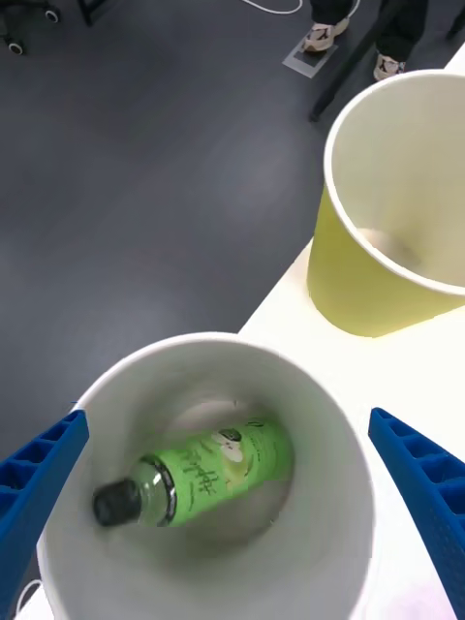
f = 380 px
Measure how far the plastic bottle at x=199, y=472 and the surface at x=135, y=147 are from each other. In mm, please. About 1433 millimetres.
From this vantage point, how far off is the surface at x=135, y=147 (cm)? Around 148.8 centimetres.
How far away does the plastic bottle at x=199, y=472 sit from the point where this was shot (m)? The camera is 0.345 metres from the plastic bottle at x=199, y=472.
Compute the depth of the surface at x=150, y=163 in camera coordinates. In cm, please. Depth: 146.4 centimetres.
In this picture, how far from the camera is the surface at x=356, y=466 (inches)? It's 9.7 inches away.
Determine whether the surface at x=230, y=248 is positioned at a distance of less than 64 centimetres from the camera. no
